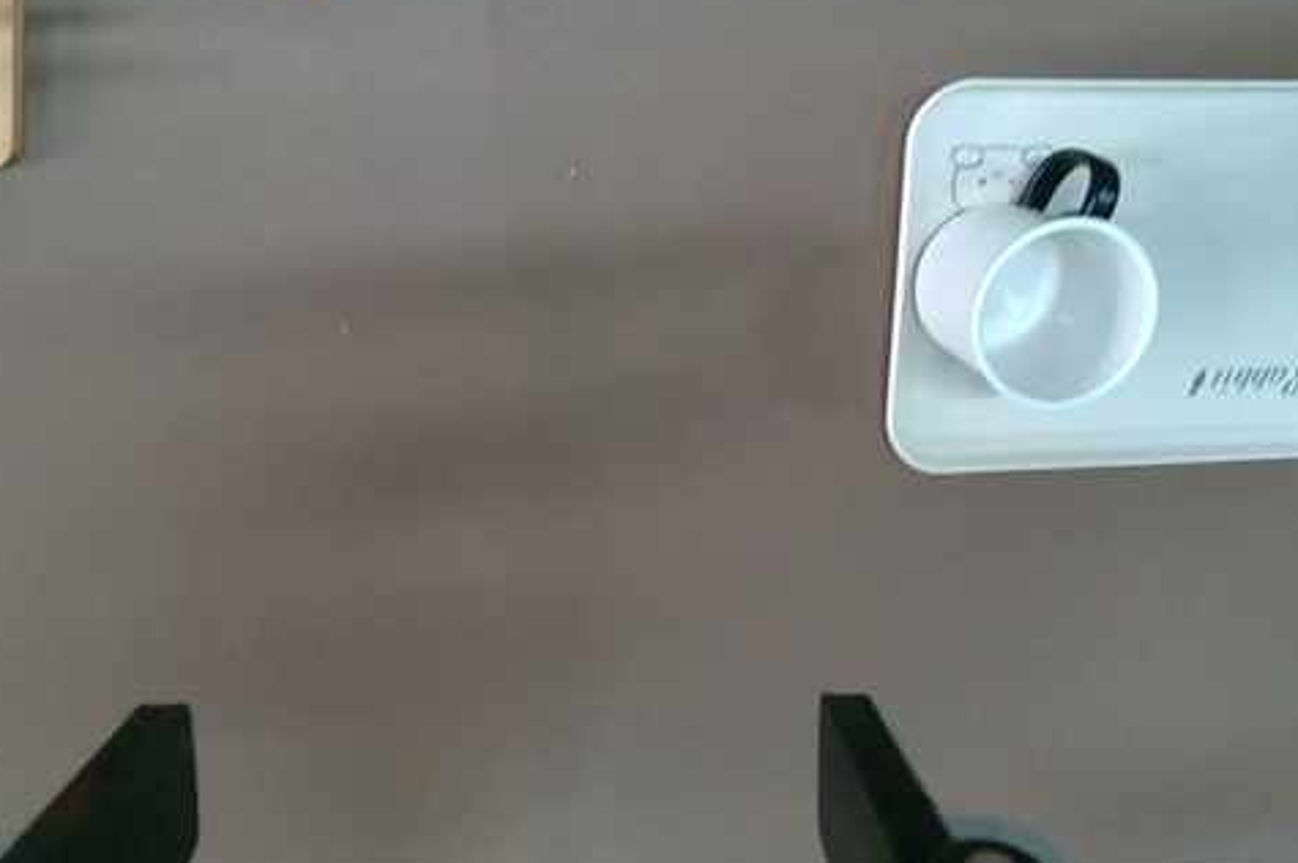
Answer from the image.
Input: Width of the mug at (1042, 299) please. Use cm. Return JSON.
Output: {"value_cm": 10}
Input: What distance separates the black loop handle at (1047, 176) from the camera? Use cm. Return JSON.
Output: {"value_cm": 55}
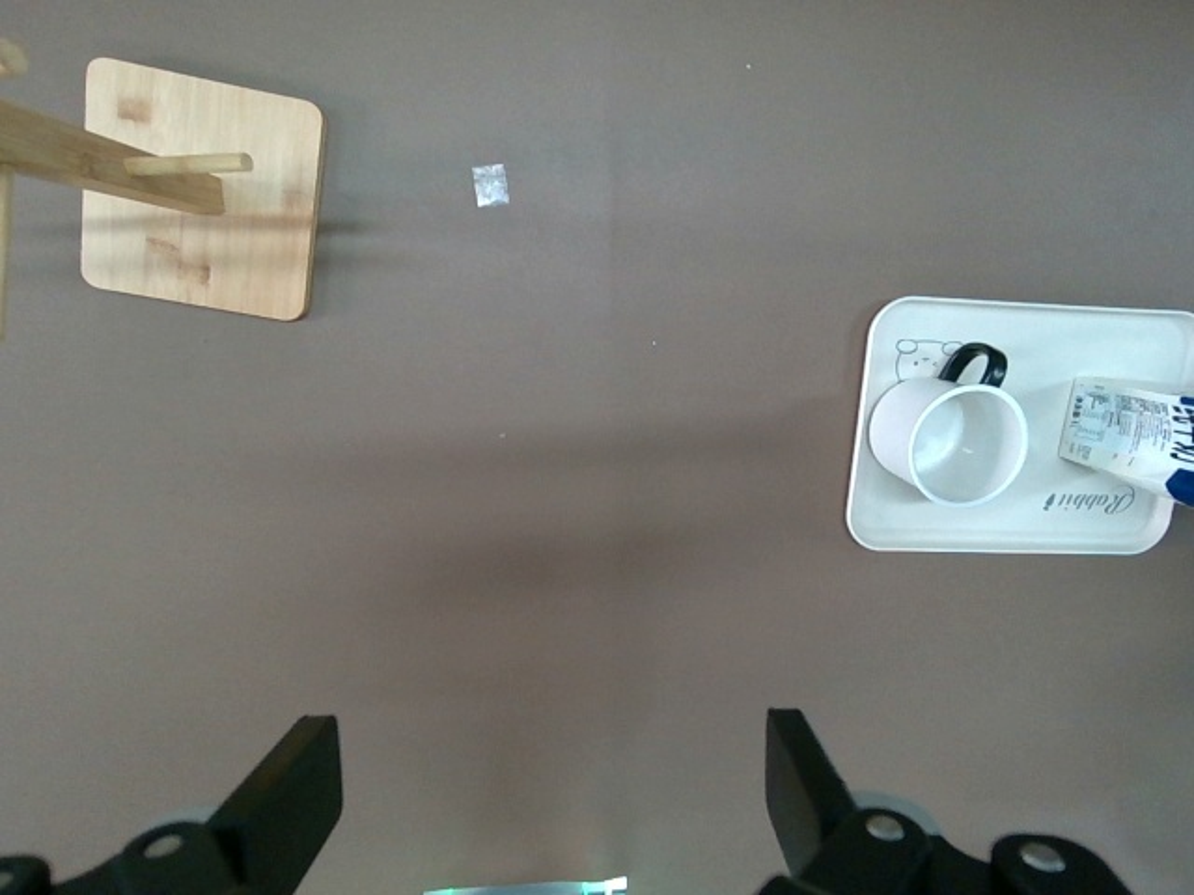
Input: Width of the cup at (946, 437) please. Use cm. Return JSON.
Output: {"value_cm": 10}
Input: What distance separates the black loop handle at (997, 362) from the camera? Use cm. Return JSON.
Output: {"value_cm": 55}
